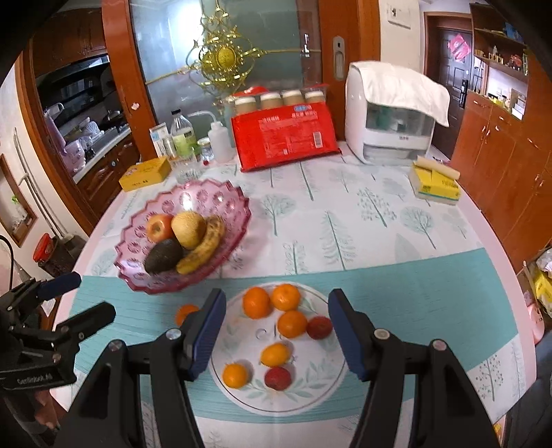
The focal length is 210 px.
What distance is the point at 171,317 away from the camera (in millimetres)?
301

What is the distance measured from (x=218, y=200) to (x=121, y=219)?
337mm

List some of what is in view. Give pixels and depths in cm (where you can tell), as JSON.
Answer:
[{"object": "pink glass bowl", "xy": [228, 193]}, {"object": "white appliance", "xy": [390, 114], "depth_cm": 42.1}, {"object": "red package", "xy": [285, 136], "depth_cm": 51.0}, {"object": "white plate", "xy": [321, 379], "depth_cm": 22.8}, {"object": "yellow sponge pack", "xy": [435, 183], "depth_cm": 39.9}, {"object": "yellow box", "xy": [145, 174], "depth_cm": 56.4}]

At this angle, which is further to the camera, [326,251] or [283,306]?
[326,251]

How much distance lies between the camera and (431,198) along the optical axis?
425 millimetres

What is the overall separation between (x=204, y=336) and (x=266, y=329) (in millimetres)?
222

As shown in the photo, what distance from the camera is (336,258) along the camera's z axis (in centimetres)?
35.4

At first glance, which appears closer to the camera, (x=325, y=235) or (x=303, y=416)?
(x=303, y=416)

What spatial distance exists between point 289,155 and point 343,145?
22.8 cm

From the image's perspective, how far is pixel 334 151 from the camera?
1.879 feet

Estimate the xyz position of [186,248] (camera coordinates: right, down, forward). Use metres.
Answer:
(-0.166, 0.021, 0.361)

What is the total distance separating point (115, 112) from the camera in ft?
4.217

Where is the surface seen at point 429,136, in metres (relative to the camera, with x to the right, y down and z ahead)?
(0.451, -0.298, 0.449)

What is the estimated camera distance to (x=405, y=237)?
36.7 cm

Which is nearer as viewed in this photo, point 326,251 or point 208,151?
point 326,251

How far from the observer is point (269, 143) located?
1.675ft

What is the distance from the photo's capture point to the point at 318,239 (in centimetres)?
38.5

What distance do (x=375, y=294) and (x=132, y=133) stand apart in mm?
956
